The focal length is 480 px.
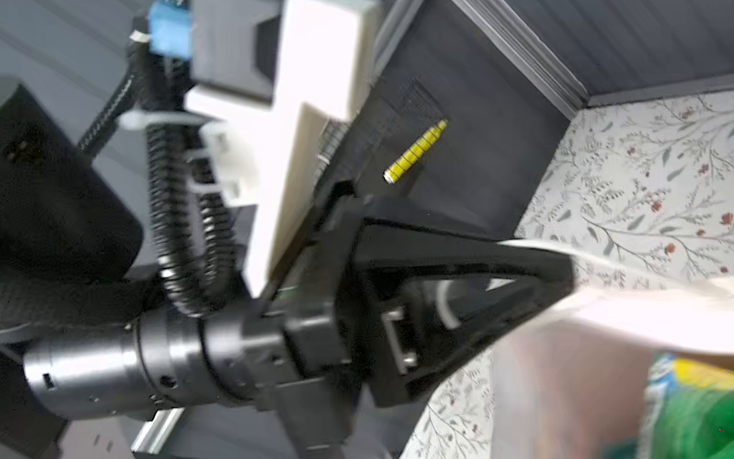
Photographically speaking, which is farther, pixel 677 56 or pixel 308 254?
pixel 677 56

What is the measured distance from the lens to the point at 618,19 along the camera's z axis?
0.66 m

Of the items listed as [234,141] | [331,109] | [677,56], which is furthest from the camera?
[677,56]

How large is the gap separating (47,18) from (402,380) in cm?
68.3

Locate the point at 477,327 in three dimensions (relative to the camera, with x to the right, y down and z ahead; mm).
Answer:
(42, 34, 175)

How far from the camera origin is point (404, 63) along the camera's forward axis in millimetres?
796

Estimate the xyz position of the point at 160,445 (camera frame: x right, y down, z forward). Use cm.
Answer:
(-28.5, 29.0, 76.0)

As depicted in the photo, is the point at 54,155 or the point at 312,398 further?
the point at 54,155

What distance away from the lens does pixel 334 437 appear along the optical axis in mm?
156

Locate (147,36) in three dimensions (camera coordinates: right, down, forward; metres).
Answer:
(-0.063, -0.054, 0.162)

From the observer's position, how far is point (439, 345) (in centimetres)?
17.9

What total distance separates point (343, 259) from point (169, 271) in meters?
0.06

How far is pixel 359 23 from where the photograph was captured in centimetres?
12.8

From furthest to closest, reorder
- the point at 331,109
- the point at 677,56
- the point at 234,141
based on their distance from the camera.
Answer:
the point at 677,56, the point at 234,141, the point at 331,109

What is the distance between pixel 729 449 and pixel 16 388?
0.27 meters

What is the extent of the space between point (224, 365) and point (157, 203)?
56 mm

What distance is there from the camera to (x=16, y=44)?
26.15 inches

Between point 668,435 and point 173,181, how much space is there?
7.72 inches

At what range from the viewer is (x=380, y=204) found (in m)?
0.19

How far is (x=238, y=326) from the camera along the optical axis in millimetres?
177

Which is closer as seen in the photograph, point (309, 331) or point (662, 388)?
point (309, 331)

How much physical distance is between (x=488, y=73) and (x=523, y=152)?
6.01 inches

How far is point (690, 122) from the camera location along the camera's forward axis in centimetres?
61.4
